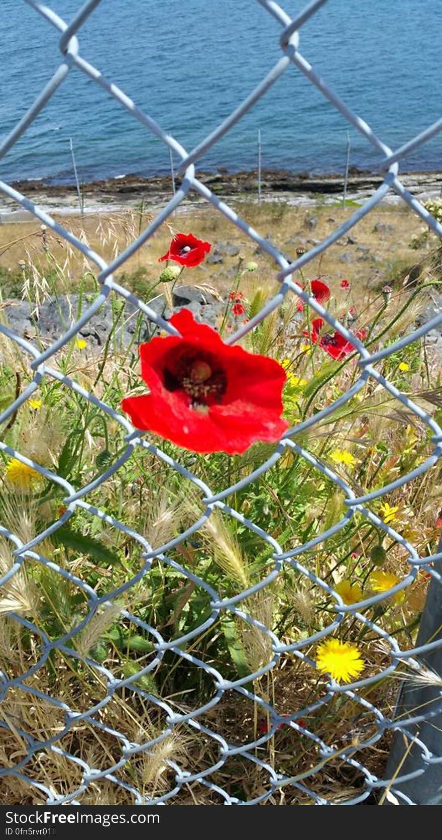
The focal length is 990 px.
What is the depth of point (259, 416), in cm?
46.1
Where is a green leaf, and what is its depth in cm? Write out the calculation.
Pixel: (84, 545)
Edge pixels: (54, 531), (119, 561)
Size in the image = sqrt((119 - 54)**2 + (561 - 531)**2) = 72 px
True size ~ 4.1 cm
Distance = focal length * true size / size in the image = 990 * 4.1 / 72 = 56.4 cm
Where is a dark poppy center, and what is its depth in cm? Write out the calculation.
Pixel: (197, 380)
Edge pixels: (168, 365), (223, 394)
Size in the image = sqrt((223 - 168)**2 + (394 - 365)**2) = 62 px
True size ~ 2.9 cm
Distance = focal length * true size / size in the image = 990 * 2.9 / 62 = 46.3 cm
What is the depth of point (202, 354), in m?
0.456
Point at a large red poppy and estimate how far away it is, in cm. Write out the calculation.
Pixel: (207, 392)
Edge pixels: (142, 368), (286, 422)
Size in the image = sqrt((286 - 142)**2 + (422 - 368)**2) = 154 px
True size ~ 7.1 cm
Distance = focal length * true size / size in the image = 990 * 7.1 / 154 = 45.6 cm
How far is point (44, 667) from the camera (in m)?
0.679
